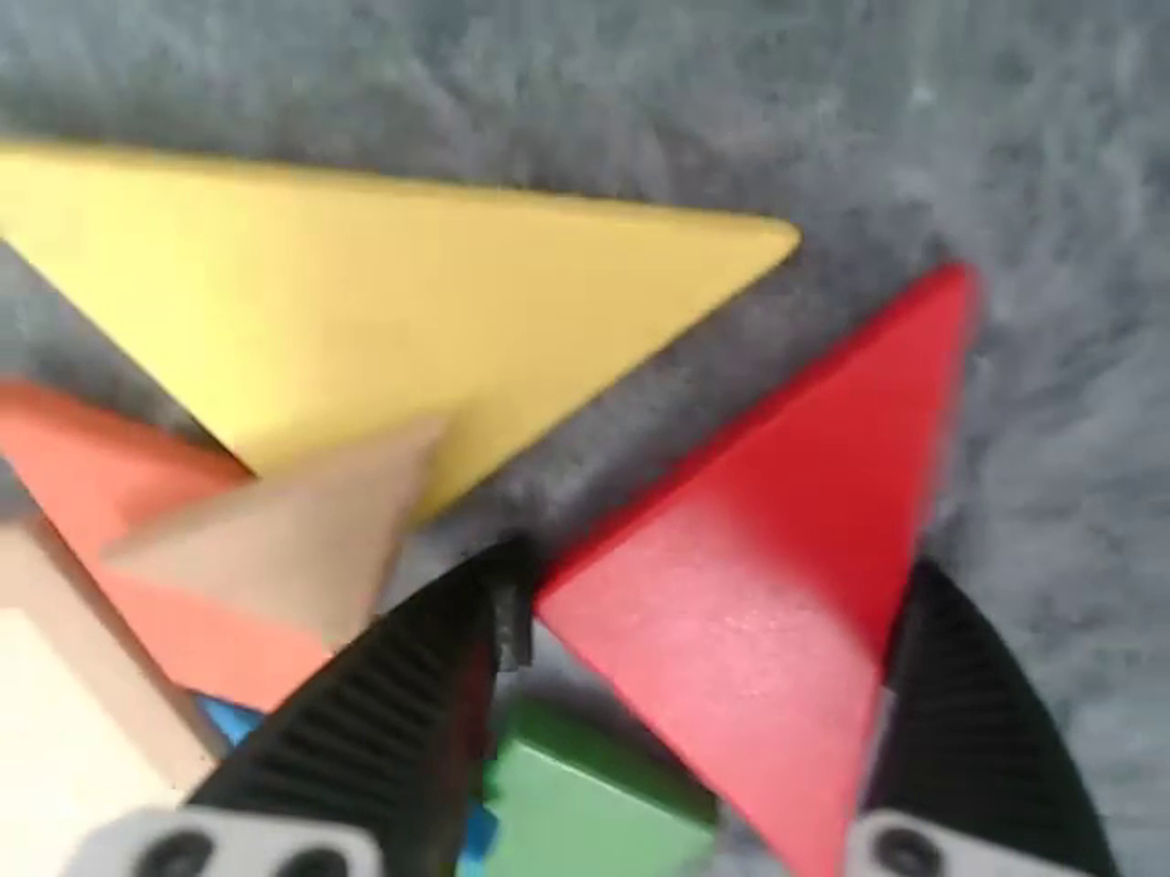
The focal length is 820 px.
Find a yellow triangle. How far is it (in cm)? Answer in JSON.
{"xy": [368, 295], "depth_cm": 9.6}
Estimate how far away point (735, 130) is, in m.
0.088
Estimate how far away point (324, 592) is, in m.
0.108
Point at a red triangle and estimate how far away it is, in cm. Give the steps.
Location: (768, 569)
Opposite edges: (626, 515), (905, 579)
Size in the image = sqrt((905 - 626)^2 + (579 - 515)^2) = 286 px
Real size: about 3.7 cm
Distance = focal length * real size / size in the image = 820 * 3.7 / 286 = 10.6 cm
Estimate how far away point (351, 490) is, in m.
0.101
